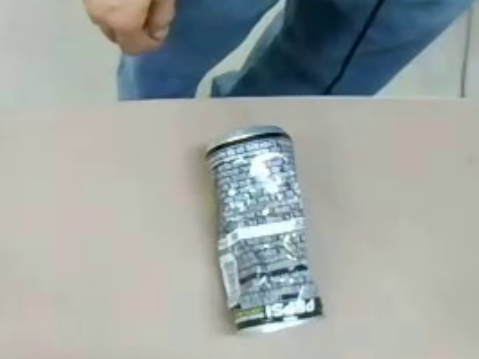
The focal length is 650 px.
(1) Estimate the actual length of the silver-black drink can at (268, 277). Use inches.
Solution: 4 inches.
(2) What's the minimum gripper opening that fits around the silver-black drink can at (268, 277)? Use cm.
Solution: That'd be about 5 centimeters.
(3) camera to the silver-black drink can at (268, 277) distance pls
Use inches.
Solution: 14 inches, roughly.
